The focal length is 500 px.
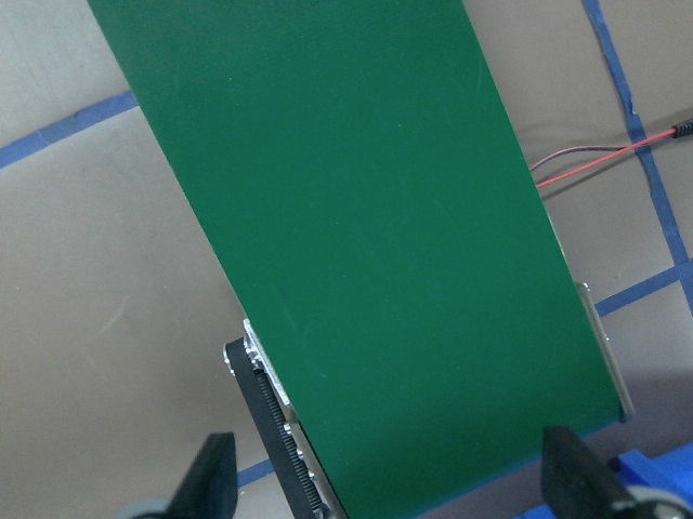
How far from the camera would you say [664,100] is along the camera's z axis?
306mm

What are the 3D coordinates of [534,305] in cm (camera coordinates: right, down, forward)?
(8.9, 2.2, 24.2)

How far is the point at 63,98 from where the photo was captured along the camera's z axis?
28.4cm

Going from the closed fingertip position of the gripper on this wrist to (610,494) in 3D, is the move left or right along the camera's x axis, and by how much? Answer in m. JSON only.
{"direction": "right", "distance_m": 0.045}

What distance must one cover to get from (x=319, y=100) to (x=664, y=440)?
31.9 centimetres

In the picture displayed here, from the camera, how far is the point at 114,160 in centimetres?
29.0

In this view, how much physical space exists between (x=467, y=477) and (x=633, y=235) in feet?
0.605

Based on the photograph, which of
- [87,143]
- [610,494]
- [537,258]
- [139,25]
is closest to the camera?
[610,494]

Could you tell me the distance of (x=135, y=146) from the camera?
29.0cm

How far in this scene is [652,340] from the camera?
0.328m

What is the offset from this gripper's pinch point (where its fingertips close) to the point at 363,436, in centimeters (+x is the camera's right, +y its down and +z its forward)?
(-0.5, 2.9, 8.8)

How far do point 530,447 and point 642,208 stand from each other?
168 mm

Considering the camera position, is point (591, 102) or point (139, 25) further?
point (591, 102)

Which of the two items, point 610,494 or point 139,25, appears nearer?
point 610,494

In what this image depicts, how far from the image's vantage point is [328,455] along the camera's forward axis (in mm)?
248

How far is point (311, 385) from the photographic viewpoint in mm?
242

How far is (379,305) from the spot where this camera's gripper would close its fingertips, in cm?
8.6

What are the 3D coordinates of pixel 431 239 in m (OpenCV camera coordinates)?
(0.039, -0.009, 0.235)

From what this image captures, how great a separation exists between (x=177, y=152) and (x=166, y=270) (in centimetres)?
10.2

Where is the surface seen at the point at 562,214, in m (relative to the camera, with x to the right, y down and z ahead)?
(0.132, -0.028, 0.312)

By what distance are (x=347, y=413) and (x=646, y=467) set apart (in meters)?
0.206

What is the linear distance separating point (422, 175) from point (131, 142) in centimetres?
17.2

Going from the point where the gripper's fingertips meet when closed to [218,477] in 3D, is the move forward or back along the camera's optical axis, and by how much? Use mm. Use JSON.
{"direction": "back", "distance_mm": 33}

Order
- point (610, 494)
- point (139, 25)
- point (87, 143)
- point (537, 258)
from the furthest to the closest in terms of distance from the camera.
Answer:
point (87, 143) > point (537, 258) > point (139, 25) > point (610, 494)

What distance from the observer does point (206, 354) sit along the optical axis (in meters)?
0.310

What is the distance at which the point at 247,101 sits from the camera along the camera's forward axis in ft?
0.727

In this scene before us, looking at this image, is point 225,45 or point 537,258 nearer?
point 225,45
